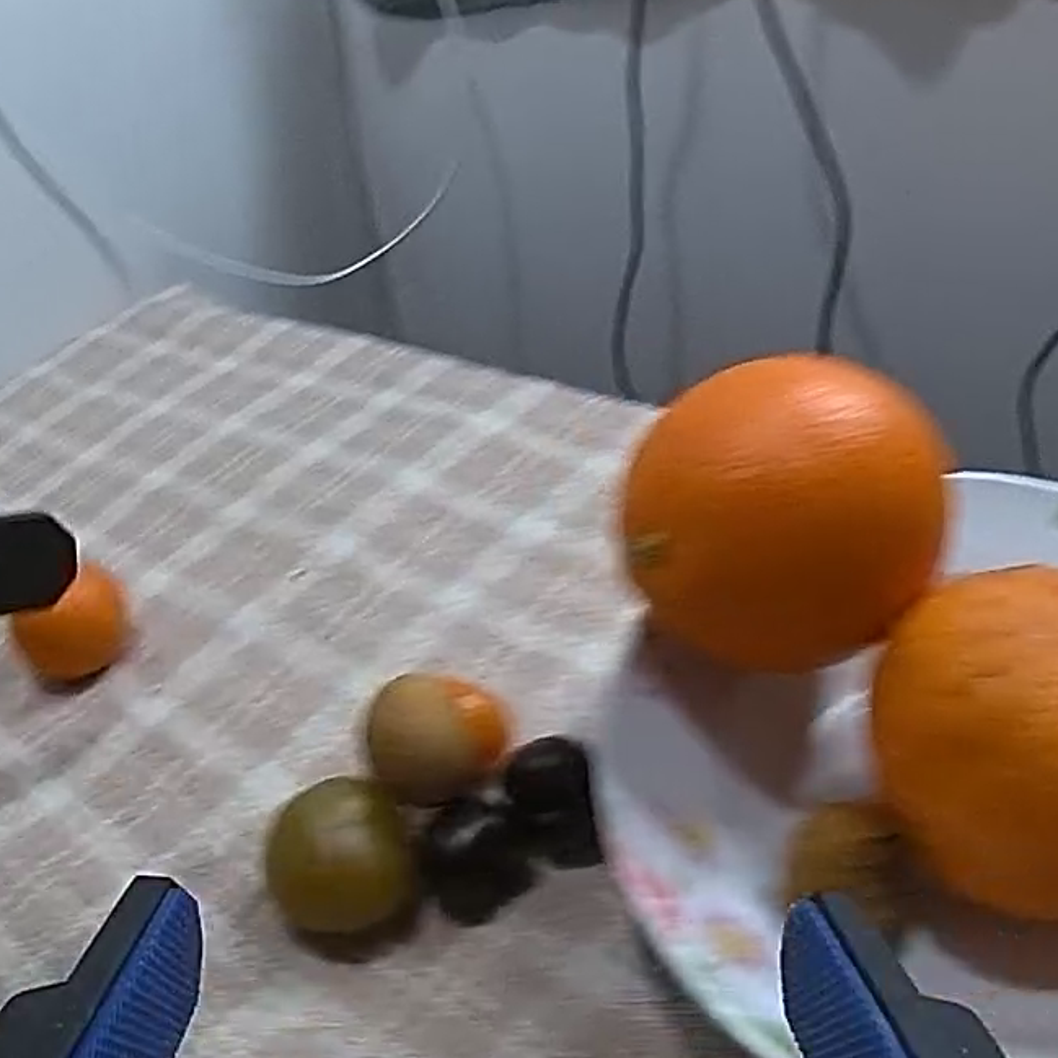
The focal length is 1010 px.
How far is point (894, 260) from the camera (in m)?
0.432
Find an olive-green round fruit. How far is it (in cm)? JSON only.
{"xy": [343, 872], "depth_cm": 19.9}
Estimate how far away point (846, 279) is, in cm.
45.7
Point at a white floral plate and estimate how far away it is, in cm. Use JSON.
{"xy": [705, 762], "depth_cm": 20.6}
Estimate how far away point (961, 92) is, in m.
0.356
